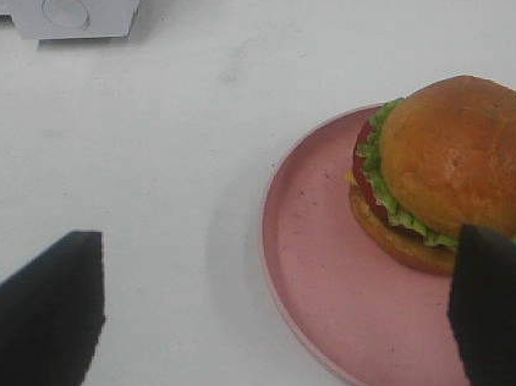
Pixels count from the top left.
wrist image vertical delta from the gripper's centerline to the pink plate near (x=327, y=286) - down by 161 millimetres
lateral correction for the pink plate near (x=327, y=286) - right
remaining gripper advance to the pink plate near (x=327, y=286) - 212 millimetres
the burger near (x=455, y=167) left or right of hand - right
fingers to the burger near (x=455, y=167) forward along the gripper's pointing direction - 189 millimetres
